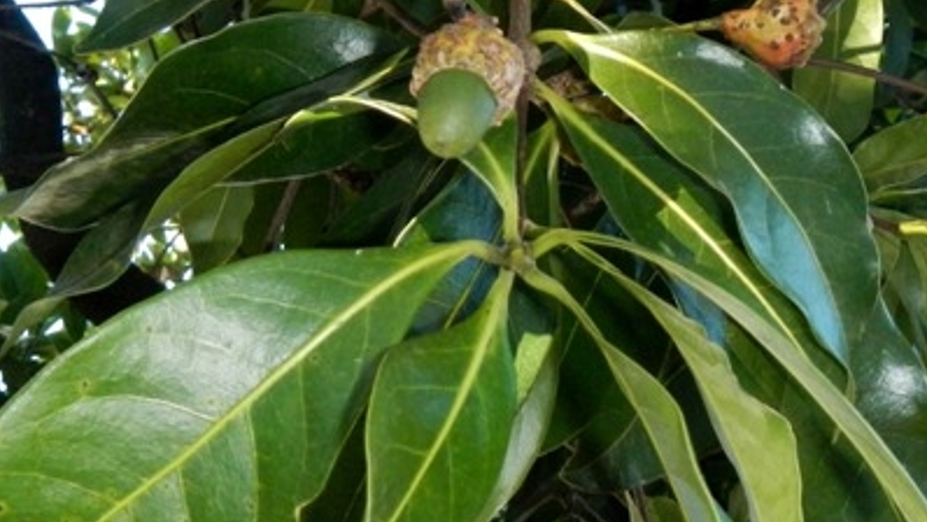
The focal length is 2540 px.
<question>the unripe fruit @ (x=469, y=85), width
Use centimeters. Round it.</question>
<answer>Best guess: 2 centimeters.</answer>
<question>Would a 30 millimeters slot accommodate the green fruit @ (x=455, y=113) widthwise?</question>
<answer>Yes.</answer>
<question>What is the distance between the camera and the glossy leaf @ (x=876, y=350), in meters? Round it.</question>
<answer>Depth: 0.49 meters.</answer>
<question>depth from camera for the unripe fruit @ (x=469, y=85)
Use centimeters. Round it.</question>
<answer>44 centimeters or so.</answer>
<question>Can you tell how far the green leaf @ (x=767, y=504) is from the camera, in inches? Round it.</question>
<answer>Looks like 17 inches.</answer>
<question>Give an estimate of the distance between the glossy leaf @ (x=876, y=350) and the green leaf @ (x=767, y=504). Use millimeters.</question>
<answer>76 millimeters or so.</answer>
